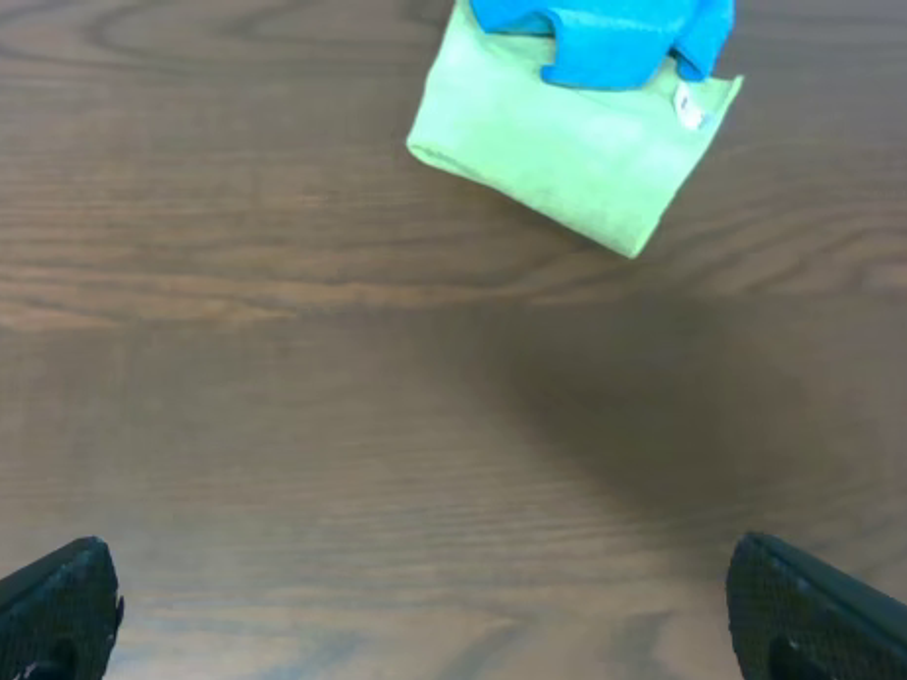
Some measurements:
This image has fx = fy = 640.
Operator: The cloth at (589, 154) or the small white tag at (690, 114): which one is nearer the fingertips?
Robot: The cloth
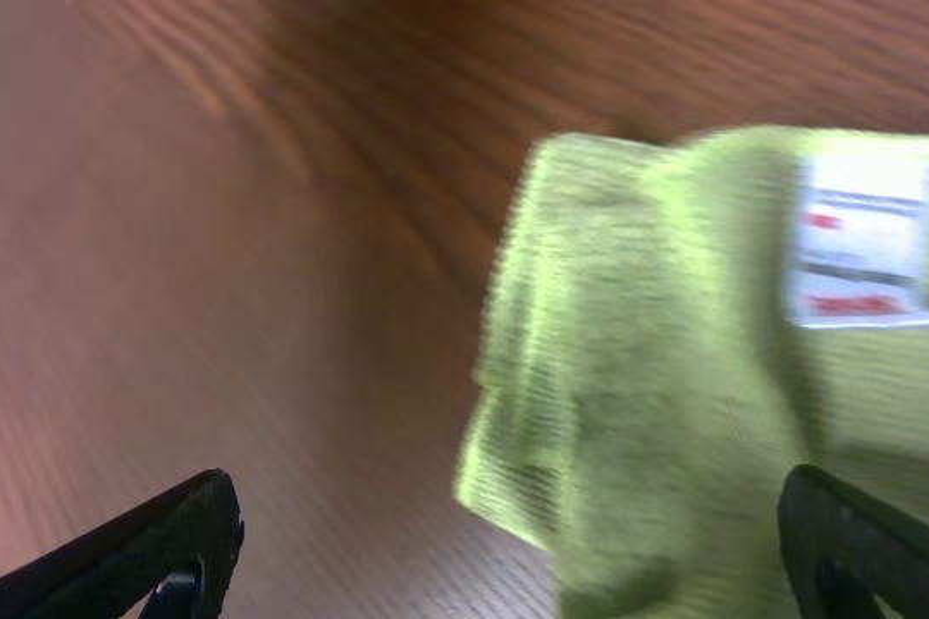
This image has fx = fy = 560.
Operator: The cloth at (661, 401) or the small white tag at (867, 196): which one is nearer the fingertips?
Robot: The cloth
